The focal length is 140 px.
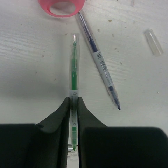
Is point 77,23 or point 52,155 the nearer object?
point 52,155

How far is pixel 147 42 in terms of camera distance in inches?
6.51

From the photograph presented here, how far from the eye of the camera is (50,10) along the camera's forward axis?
124mm

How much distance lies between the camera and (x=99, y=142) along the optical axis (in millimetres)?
32

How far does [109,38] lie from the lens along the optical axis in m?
0.157

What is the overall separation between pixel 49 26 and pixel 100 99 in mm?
110

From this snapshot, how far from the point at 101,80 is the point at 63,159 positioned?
107 millimetres

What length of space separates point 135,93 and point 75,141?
0.104 metres

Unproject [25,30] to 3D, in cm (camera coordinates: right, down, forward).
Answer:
(-6.2, -5.7, 14.2)

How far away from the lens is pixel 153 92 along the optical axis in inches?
7.73

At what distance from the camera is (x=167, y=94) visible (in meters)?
0.201

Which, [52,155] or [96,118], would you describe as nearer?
[52,155]

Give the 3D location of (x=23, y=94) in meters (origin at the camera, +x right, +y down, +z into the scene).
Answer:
(-0.076, 0.014, 0.171)

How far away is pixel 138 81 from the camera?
186 mm

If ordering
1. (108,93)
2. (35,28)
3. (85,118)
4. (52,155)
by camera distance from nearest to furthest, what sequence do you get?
1. (52,155)
2. (85,118)
3. (35,28)
4. (108,93)

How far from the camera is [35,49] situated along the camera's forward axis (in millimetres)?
151

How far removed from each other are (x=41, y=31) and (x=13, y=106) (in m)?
0.102

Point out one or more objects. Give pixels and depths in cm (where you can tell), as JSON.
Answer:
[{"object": "dark blue pen", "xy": [101, 64], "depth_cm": 16.8}, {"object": "thin green pen", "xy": [75, 75]}]
